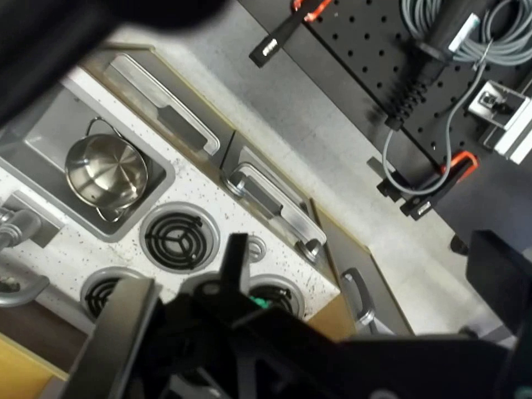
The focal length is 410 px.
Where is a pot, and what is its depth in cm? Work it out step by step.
Position in the image: (106, 173)
Opposite edges: (76, 142), (135, 202)
Span in pixels = √((135 - 76)² + (202 - 142)²) = 84 px
Real span ≈ 12.9 cm
Depth = focal length × real span / span in pixels = 410 × 12.9 / 84 = 63.0 cm
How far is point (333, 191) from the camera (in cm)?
129.6
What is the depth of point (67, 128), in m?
0.661
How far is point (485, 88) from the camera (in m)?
0.490
